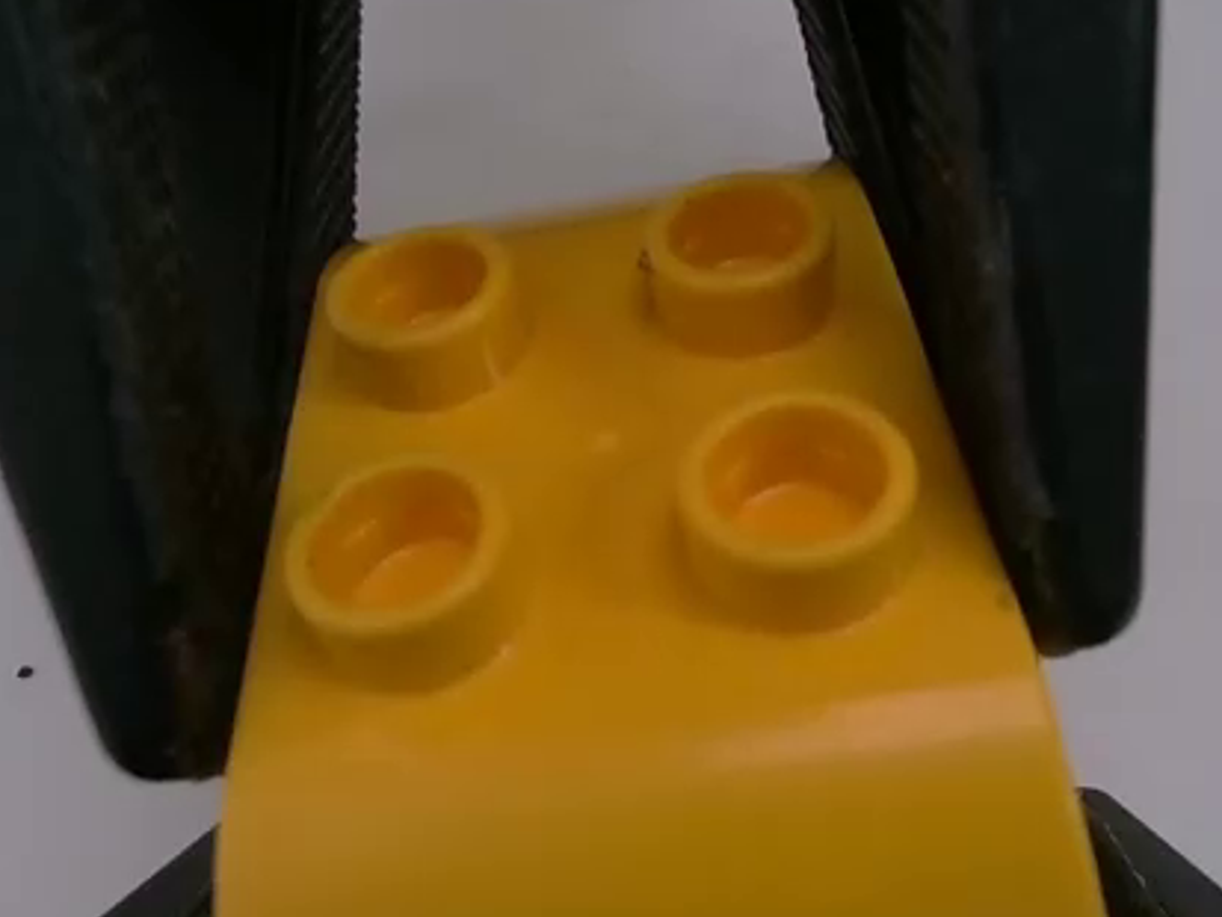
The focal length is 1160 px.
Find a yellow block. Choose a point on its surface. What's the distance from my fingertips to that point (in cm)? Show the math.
Where the fingertips would meet: pixel (667, 859), depth ≈ 9.5 cm
Yellow block: pixel (652, 814), depth ≈ 4.3 cm
Forward = object depth - fingertip depth = 4.3 - 9.5 = -5.2 cm
Right of the fingertips ≈ -0.1 cm
Down from the fingertips ≈ -2.0 cm
Straight-line distance = √(forward² + right² + down²) = √((-5.2)² + (-0.1)² + (-2.0)²) = 5.6 cm
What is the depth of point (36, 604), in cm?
12.5
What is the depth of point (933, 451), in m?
0.05
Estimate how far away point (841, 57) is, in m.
0.08
